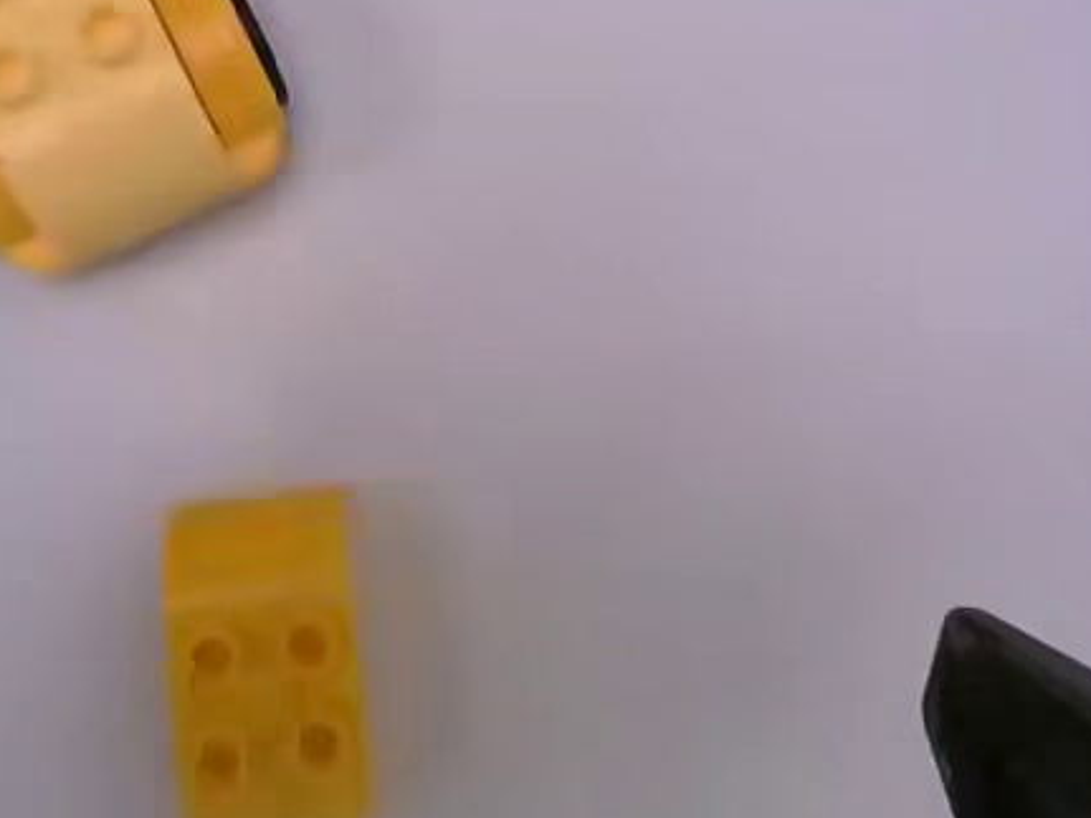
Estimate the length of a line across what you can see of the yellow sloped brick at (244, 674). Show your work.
Actual size ≈ 3.1 cm
Edge pixels: (167, 682), (361, 663)
Size in pixels = sqrt((361 - 167)^2 + (682 - 663)^2) = 195 px
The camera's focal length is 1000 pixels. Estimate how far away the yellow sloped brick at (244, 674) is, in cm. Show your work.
Depth = focal length * actual size / size in pixels = 1000 * 3.1 / 195 = 15.9 cm
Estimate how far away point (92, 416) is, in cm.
18.3
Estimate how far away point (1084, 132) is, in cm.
20.7
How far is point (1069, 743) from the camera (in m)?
0.07
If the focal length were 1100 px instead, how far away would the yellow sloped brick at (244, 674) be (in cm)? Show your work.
Depth = focal length * actual size / size in pixels = 1100 * 3.1 / 195 = 17.5 cm
